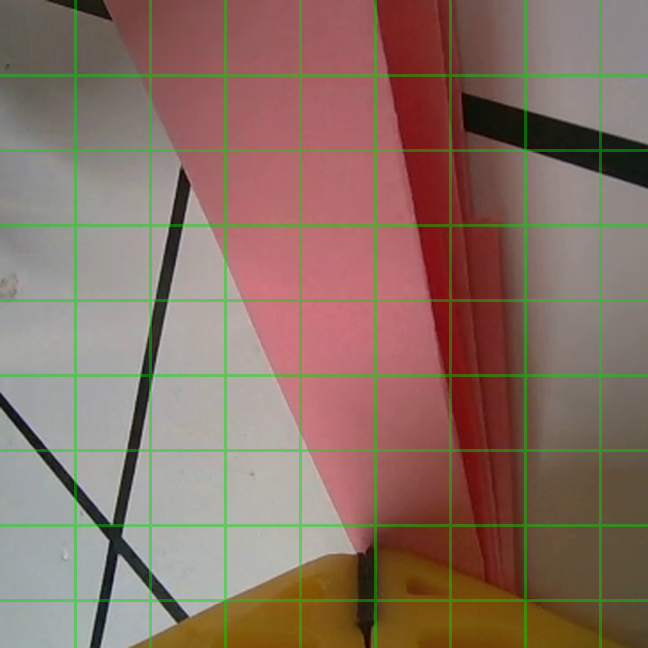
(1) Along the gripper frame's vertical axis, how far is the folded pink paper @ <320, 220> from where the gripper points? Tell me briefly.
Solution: I'd say 47 mm up.
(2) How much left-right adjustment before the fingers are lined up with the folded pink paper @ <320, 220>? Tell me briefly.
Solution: Close to 6 mm left.
